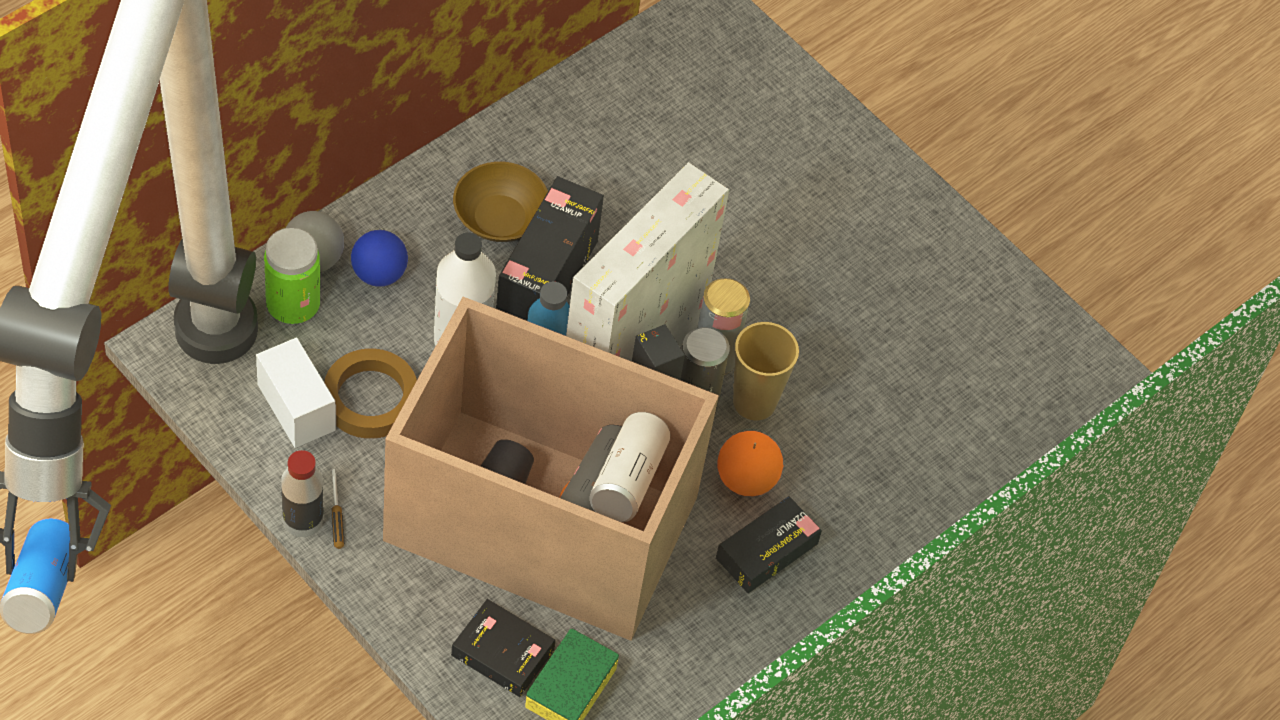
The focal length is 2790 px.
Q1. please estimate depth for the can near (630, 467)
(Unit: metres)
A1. 2.97 metres

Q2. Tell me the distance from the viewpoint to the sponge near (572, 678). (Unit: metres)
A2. 3.01 metres

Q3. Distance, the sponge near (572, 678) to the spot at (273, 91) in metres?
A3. 0.84 metres

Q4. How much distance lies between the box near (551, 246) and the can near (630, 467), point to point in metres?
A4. 0.38 metres

